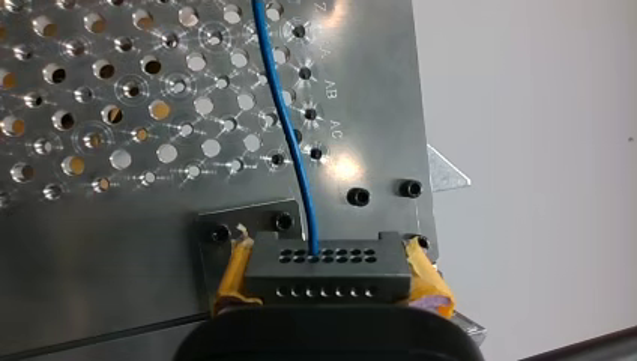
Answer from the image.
Taking depth into account, what's the distance between the dark connector at [328, 273] and the small bracket plate at [248, 218] in millimeters? A rough figure will do.
114 mm.
depth of the small bracket plate at [248, 218]
(in millimeters) A rough figure will do.
218 mm.
The dark connector at [328, 273] is how far from the camera in millimeters? A rough figure will do.
110 mm.
At what distance from the camera does pixel [35, 269] appear in millimeters? A rough figure will do.
201 mm.
For pixel [481, 215] and pixel [84, 301], how much farther from the camera is the first in millimeters? A rough figure will do.
95 mm.
